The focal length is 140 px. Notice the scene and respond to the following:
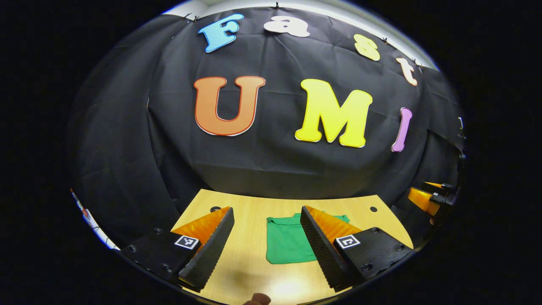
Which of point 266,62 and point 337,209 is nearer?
point 266,62

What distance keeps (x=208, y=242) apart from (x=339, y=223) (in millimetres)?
111

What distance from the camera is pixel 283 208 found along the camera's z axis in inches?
23.52

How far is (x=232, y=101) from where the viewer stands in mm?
482

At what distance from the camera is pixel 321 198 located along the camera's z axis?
63.2 centimetres

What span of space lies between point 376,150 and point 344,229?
2.157 ft

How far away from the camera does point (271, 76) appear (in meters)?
0.453

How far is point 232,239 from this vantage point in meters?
0.416

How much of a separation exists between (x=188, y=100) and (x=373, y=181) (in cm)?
103.5

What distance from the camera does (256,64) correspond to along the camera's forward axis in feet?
1.425

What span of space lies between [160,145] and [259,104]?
0.516 metres

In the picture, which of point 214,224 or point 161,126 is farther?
point 161,126

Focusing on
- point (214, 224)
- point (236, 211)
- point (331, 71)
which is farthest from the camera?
point (236, 211)

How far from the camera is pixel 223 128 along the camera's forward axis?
20.01 inches

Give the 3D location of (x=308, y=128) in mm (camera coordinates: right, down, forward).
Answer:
(152, -117, 512)

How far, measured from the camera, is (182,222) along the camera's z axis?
0.416 meters

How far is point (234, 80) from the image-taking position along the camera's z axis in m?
0.460

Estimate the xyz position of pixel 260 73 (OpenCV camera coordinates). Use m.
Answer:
(-0.039, -0.373, 0.450)

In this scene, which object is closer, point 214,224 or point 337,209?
point 214,224

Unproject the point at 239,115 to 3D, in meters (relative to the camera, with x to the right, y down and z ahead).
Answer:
(-0.121, -0.175, 0.497)

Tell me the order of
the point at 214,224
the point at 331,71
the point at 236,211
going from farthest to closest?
the point at 236,211
the point at 331,71
the point at 214,224

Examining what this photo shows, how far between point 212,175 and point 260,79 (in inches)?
20.32

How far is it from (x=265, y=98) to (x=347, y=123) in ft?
1.198
